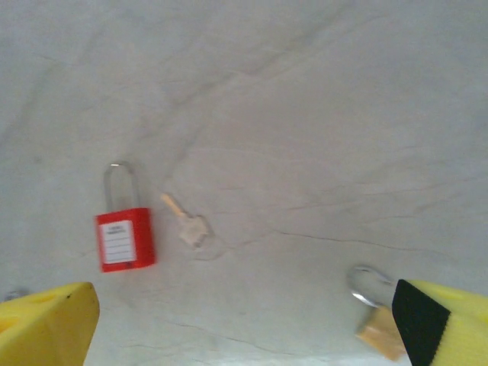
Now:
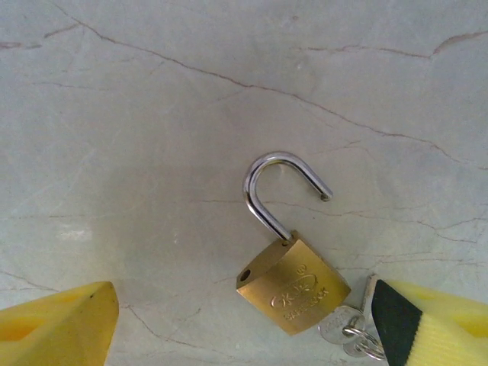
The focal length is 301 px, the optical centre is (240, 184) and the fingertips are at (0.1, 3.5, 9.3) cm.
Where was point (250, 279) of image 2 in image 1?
[363, 329]
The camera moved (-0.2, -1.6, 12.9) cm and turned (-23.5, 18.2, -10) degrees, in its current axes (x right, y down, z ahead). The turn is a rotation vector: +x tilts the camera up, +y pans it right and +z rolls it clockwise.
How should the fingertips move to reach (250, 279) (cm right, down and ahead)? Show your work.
In image 1: (363, 329)
Lens distortion: small
With the camera's turn undone = (363, 329) rotated by (23.5, -18.2, 10) degrees = (241, 199)
Disparity in y = 199 - 279 = -80 px
Pixels from centre = 199 - 184 = 15 px
Depth = (focal length * move down - pixels from centre * move ahead) / disparity = (301 * (-1.6) - 15 * 12.9) / (-80) = (-481.6 - 193.5) / (-80) = -675.1 / (-80) = 8.4 cm
Right of the camera = (x - centre x) * depth / focal length = (250 - 240) * 8.4 / 301 = 0.3 cm
Down from the camera = (y - centre y) * depth / focal length = (279 - 184) * 8.4 / 301 = 2.7 cm
Offset = (right, down, depth) - fingertips = (0.3, 2.7, 8.4) - (0.1, 3.5, 9.3) = (0.2, -0.8, -0.9) cm
Would the fingertips close on that exact spot? maybe
